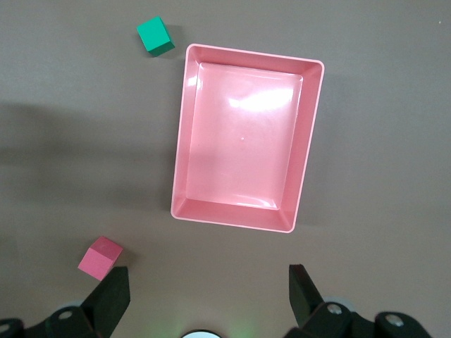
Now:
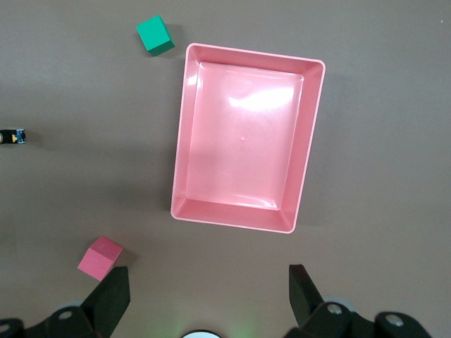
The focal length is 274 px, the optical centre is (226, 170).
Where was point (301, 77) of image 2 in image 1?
[301, 77]
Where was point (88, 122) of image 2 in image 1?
[88, 122]
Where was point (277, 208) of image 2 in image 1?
[277, 207]
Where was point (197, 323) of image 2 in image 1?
[197, 323]
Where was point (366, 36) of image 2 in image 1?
[365, 37]
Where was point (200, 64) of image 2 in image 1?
[200, 65]
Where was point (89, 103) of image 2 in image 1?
[90, 103]
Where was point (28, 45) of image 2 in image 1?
[29, 46]
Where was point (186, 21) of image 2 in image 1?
[186, 22]
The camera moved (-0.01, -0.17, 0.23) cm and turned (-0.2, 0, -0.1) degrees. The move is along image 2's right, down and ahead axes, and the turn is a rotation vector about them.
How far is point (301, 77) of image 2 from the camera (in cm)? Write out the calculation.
Match in image 1: (301, 77)
Lens distortion: small
Without the rotation = (301, 77) rotated by (0.2, 0, 0.1) degrees = (301, 76)
Disparity in y = 76 − 77 = -1 px, too small to triangulate
Depth ≈ 56.3 cm
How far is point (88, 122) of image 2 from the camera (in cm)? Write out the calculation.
Match in image 1: (88, 122)
Lens distortion: small
Without the rotation = (88, 122) rotated by (0.2, 0, 0.1) degrees = (88, 121)
Disparity in y = 121 − 122 = -1 px, too small to triangulate
Depth ≈ 59.3 cm
